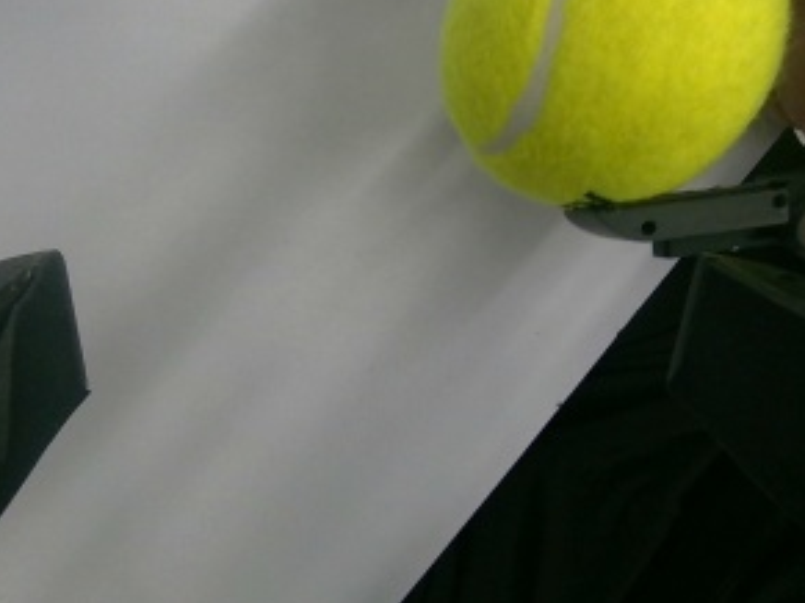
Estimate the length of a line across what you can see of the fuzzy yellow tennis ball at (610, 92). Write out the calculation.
Physical span ~ 6.3 cm
Opposite edges: (443, 92), (767, 92)
Span in the image = 767 - 443 = 324 px
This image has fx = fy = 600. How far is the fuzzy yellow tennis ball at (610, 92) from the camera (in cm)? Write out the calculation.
Depth = focal length * physical span / span in the image = 600 * 6.3 / 324 = 11.7 cm
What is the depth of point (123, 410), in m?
0.18
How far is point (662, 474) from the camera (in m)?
0.30
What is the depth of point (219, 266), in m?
0.18
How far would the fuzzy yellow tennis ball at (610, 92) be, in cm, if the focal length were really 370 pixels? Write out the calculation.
Depth = focal length * physical span / span in the image = 370 * 6.3 / 324 = 7.2 cm
